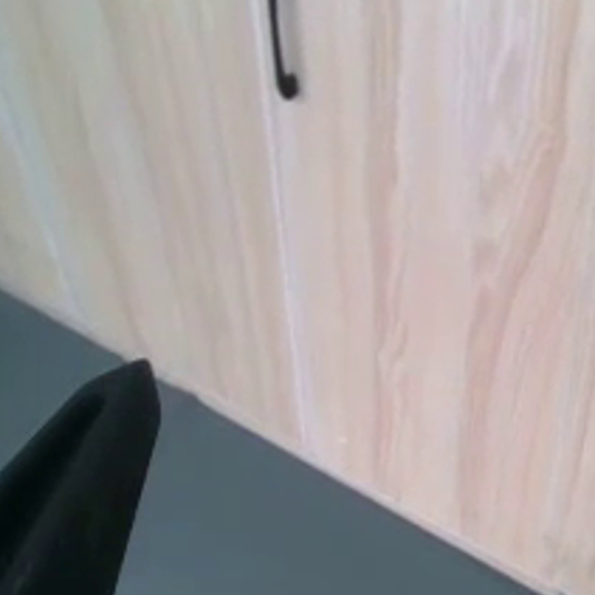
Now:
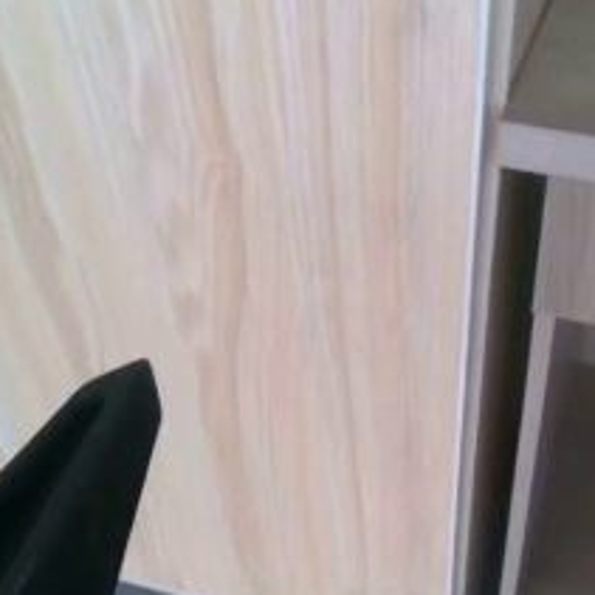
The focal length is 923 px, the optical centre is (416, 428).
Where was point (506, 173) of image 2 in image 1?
out of view
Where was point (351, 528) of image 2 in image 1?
[564, 475]
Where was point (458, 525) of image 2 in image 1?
out of view
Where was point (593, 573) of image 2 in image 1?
out of view
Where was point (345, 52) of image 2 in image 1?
out of view
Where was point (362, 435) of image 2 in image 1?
out of view
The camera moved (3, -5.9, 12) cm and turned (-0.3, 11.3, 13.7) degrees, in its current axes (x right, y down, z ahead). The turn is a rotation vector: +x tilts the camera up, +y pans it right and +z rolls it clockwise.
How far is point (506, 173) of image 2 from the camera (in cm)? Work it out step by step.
Match in image 1: out of view, so can't triangulate
Estimated depth ≈ 52.7 cm
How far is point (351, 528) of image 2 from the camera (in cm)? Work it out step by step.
Match in image 1: (564, 475)
Lens distortion: small
Corrected for the turn = (564, 475) rotated by (0.3, -11.3, -13.7) degrees = (389, 455)
Shift in y = 455 − 528 = -73 px
Pixels from centre = 455 − 428 = 27 px
Depth = (focal length × move down − pixels from centre × move ahead) / shift = (923 × (-5.9) − 27 × 12) / (-73) = (-5445.7 − 324) / (-73) = -5769.7 / (-73) = 79.0 cm
